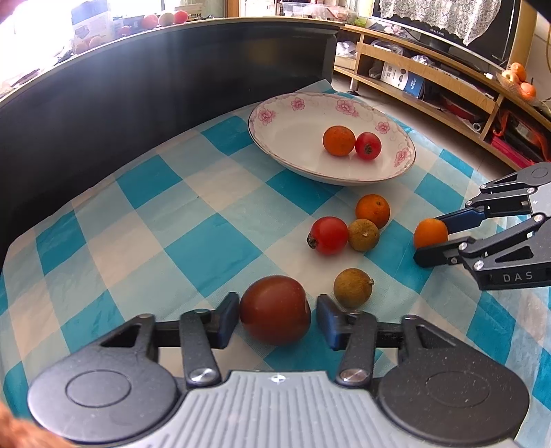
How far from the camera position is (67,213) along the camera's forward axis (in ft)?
0.645

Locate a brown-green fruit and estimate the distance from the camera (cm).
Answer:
[352,287], 15.9 cm

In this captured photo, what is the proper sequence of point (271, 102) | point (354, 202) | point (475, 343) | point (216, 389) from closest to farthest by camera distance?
point (216, 389), point (475, 343), point (354, 202), point (271, 102)

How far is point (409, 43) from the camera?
0.768 metres

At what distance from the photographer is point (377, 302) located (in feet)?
0.566

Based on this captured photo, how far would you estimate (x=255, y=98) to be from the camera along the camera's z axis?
12.49 inches

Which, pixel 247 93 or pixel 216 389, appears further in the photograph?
pixel 247 93

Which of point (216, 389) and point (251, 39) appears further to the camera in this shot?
point (251, 39)

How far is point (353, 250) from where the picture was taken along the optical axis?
19.9 centimetres

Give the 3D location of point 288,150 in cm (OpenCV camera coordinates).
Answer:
(1.1, -9.1, 25.5)

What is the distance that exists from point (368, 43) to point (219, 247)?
1.302 meters

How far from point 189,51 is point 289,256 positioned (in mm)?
237

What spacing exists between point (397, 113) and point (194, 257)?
4.155 feet

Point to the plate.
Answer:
(271, 137)

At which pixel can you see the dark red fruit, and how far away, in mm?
(274, 309), 127 mm

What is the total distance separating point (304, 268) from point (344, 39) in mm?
1561

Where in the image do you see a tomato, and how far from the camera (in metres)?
(328,235), 0.182 metres

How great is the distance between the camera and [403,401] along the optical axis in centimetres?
4.5

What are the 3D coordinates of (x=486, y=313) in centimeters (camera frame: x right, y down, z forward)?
(18.3, 6.5, 16.2)

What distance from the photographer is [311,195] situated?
0.766 ft

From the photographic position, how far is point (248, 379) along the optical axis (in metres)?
0.056
